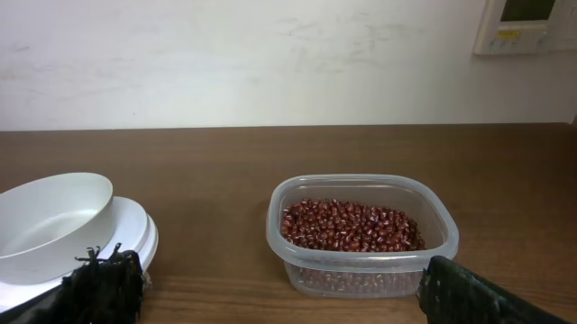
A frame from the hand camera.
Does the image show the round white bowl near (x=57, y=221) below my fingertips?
no
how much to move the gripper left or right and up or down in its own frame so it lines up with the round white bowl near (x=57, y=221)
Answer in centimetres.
left by 24.5 centimetres and down by 11.6 centimetres
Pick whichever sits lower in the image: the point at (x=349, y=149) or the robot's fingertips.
the robot's fingertips
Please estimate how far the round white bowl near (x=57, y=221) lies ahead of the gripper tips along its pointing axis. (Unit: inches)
about 7.1 inches
